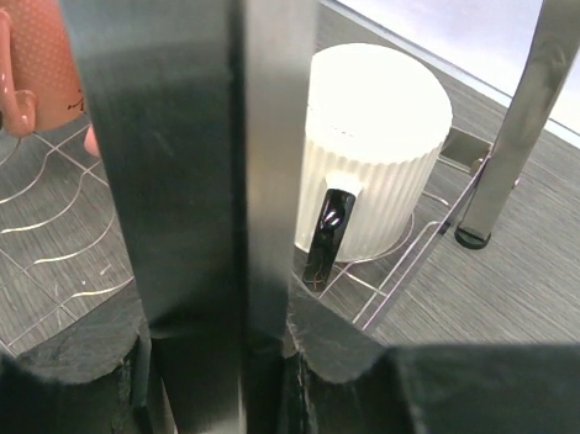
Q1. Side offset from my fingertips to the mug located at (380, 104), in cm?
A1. Right 7.8 cm

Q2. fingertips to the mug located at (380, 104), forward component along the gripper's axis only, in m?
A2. 0.124 m

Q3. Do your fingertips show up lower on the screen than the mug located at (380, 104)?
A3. Yes

